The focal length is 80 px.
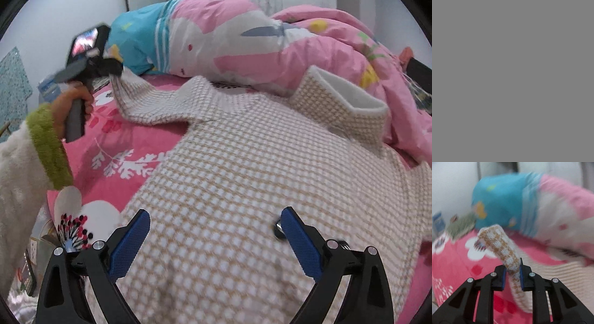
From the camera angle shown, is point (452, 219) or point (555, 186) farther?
point (452, 219)

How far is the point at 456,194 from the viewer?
1054 mm

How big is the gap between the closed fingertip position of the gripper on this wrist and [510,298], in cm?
14.1

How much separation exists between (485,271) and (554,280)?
253 mm

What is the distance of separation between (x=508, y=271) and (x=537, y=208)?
23.0cm

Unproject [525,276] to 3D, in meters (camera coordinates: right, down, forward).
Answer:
(0.014, 0.038, 0.080)

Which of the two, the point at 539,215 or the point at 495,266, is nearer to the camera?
the point at 539,215

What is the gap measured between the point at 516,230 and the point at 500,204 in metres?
0.135

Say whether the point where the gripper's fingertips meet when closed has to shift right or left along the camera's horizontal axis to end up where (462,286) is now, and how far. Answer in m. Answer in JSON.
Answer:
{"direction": "left", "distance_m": 0.051}

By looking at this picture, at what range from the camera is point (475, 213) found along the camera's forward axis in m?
0.372

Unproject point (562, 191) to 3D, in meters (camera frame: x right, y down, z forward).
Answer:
(0.168, -0.170, 0.173)

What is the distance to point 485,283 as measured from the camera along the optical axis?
0.065 meters

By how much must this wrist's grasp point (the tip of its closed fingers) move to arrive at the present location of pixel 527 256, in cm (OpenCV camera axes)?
(5.9, 2.3, 18.7)

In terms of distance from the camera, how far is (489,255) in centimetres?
33.5

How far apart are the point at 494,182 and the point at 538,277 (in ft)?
1.459

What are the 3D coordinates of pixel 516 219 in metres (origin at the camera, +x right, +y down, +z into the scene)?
(0.014, -0.092, 0.289)

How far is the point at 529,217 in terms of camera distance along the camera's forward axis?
0.266m

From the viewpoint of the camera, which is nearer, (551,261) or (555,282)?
(555,282)

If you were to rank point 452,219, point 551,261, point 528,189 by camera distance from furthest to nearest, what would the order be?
1. point 452,219
2. point 551,261
3. point 528,189

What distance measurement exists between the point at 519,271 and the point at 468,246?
387 mm

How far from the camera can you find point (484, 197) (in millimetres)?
303

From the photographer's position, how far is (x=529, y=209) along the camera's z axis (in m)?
0.251

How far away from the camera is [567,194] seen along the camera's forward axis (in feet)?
0.540

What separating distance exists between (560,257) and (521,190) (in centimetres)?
32.1

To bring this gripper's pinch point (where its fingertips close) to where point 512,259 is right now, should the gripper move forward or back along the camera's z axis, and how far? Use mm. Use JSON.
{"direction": "back", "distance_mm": 23}

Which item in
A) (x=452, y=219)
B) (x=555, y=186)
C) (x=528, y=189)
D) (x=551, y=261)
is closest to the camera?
(x=555, y=186)

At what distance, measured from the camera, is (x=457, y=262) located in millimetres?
293
